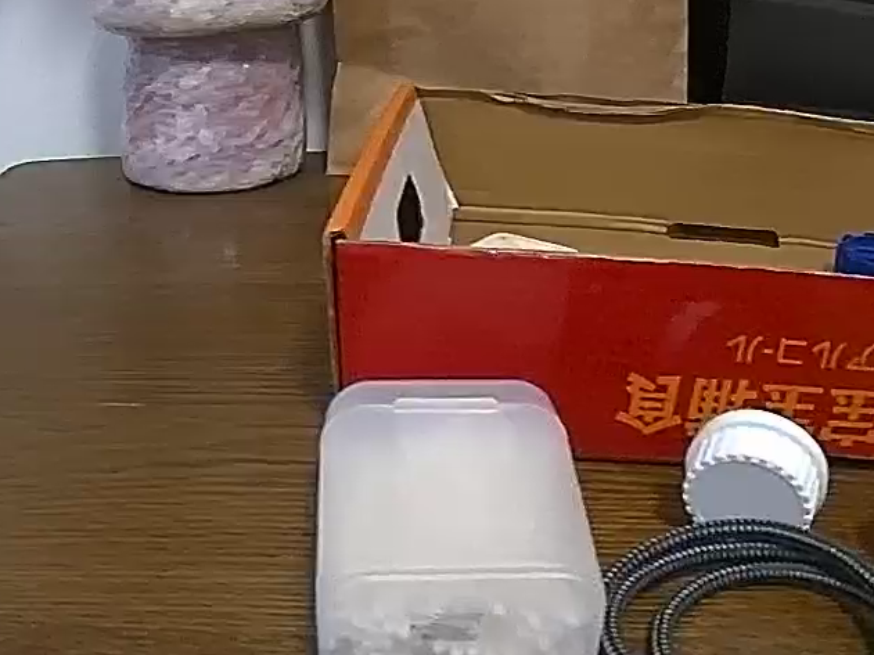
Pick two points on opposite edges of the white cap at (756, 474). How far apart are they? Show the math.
Real size ≈ 2.9 cm
Edge pixels: (754, 519), (760, 411)
Size in pixels = √((760 - 754)² + (519 - 411)²) = 108 px
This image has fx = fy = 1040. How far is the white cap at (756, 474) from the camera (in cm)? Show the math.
Distance = focal length × real size / size in pixels = 1040 × 2.9 / 108 = 27.9 cm
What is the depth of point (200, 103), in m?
0.534
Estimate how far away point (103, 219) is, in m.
0.523
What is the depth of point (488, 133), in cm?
49.0
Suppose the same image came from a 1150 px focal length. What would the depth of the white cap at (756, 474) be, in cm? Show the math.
Distance = focal length × real size / size in pixels = 1150 × 2.9 / 108 = 30.9 cm
